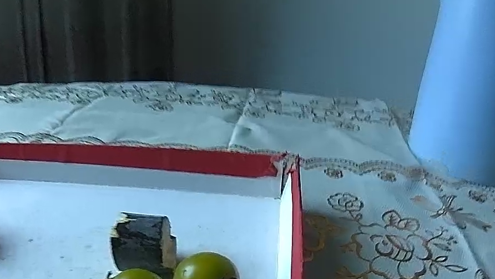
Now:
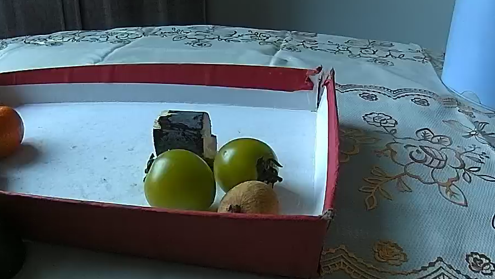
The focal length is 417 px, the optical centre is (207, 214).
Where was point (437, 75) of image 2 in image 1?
[403, 140]
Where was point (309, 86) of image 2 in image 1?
[273, 172]
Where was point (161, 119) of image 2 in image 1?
[119, 227]
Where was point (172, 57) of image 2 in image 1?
[133, 124]
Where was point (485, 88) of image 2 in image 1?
[453, 153]
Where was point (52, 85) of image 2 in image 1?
[8, 161]
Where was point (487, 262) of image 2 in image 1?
out of view
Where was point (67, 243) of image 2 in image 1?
out of view
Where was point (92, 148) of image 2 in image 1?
[49, 243]
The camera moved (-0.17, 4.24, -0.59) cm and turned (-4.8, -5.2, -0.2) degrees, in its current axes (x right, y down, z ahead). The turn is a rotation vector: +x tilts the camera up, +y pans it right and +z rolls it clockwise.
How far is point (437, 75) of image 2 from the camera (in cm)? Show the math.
In image 1: (403, 140)
Lens distortion: too large to triangulate
Estimated depth: about 42.0 cm
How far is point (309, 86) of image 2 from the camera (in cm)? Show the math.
In image 1: (273, 172)
Lens distortion: too large to triangulate
Estimated depth: about 30.4 cm
